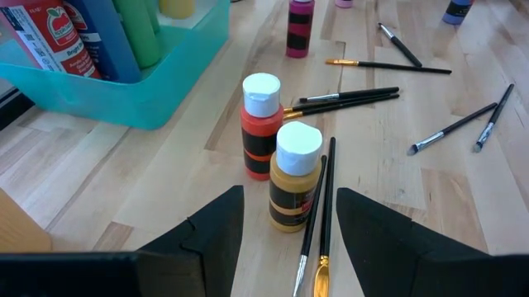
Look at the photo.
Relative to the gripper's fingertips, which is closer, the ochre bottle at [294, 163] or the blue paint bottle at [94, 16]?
ochre bottle
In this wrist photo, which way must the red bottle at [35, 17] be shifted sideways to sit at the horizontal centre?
right
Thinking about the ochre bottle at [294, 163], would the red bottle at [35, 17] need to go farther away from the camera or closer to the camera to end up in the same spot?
closer
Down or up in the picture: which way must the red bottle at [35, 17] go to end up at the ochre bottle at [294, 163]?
down
